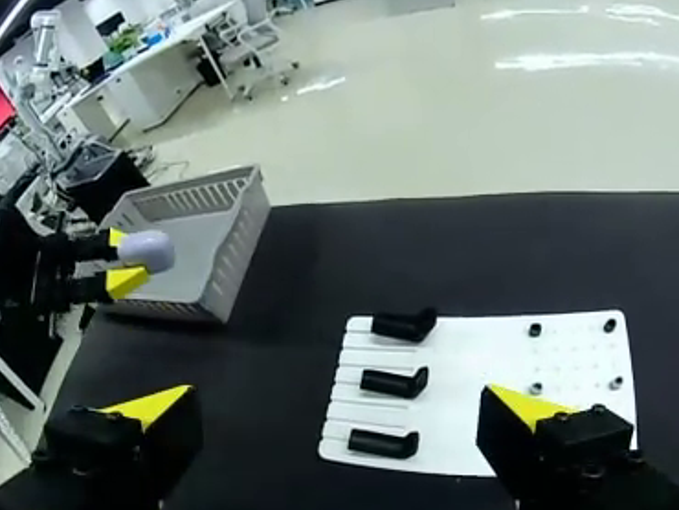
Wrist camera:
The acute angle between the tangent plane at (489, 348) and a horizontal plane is 1 degree.
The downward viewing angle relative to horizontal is 47 degrees.
